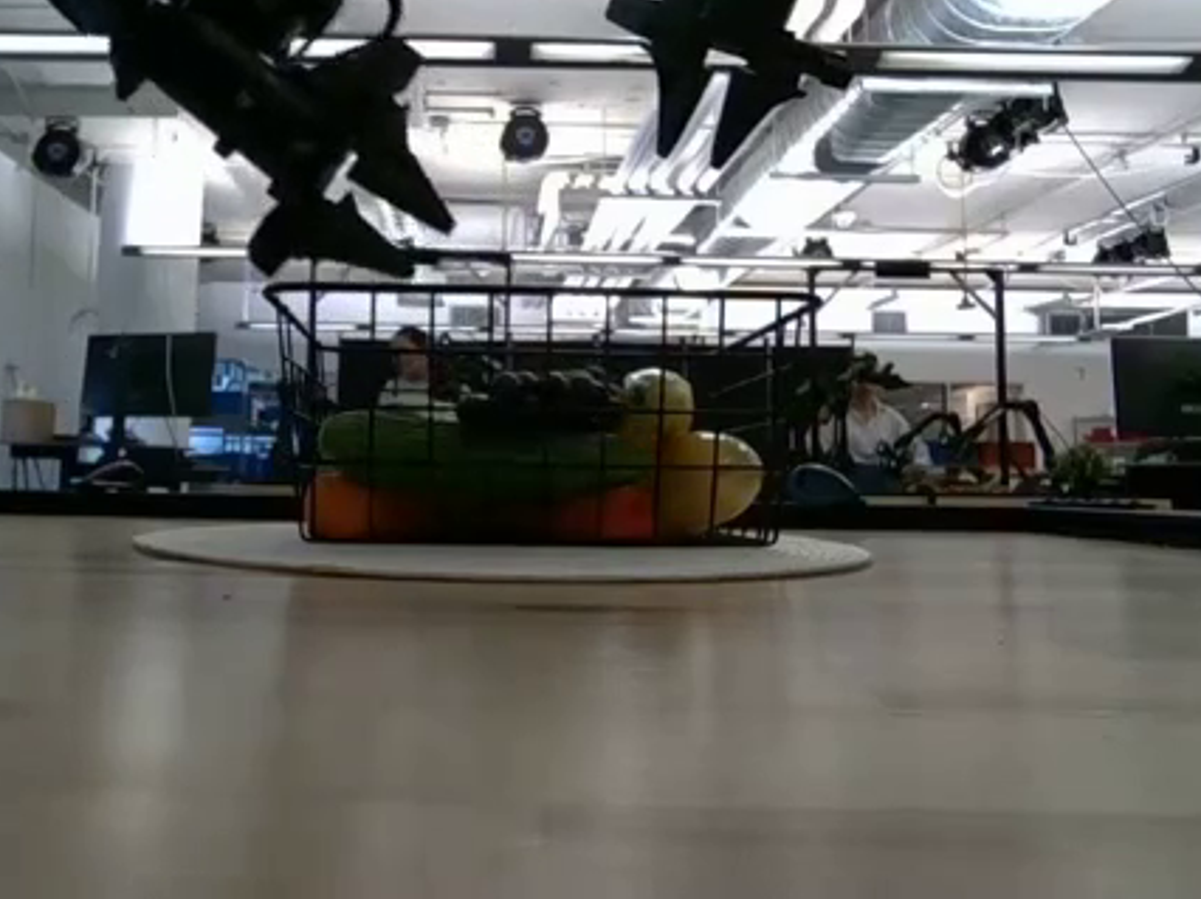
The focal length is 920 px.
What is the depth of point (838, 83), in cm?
64.4
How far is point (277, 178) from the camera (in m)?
0.570
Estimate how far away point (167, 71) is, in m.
0.547
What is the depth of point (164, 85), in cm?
55.7
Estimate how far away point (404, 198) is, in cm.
55.4
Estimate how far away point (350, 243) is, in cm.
60.6
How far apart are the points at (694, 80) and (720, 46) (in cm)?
4.1
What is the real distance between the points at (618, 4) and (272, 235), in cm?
27.2
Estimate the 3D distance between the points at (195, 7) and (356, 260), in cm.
17.9
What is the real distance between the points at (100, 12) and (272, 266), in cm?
18.3
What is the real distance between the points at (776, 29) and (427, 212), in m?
0.266
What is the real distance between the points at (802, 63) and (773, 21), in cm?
6.5
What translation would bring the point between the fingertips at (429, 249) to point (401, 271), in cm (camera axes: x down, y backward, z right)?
1.3, -1.4, -1.9
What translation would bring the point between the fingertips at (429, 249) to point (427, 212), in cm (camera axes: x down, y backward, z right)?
-1.7, 3.3, 0.0
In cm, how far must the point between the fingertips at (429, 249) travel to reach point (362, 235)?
5.0
